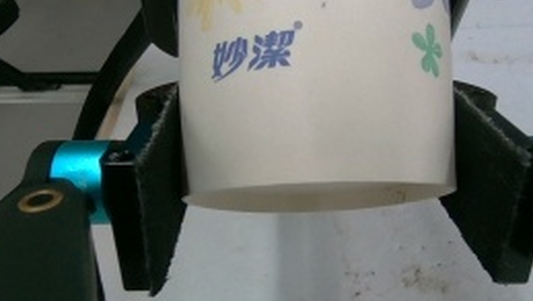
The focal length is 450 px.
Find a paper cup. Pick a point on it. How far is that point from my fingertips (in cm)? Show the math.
Where the fingertips would meet: at (310, 165), depth ≈ 11.2 cm
Paper cup: at (315, 34), depth ≈ 8.0 cm
Ahead = object depth - fingertip depth = 8.0 - 11.2 = -3.2 cm
Right of the fingertips ≈ -0.2 cm
Down from the fingertips ≈ -2.5 cm
Total distance = √(ahead² + right² + down²) = √((-3.2)² + (-0.2)² + (-2.5)²) = 4.1 cm
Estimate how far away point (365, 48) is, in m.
0.080
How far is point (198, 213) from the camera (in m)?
0.251
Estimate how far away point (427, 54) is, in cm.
8.7
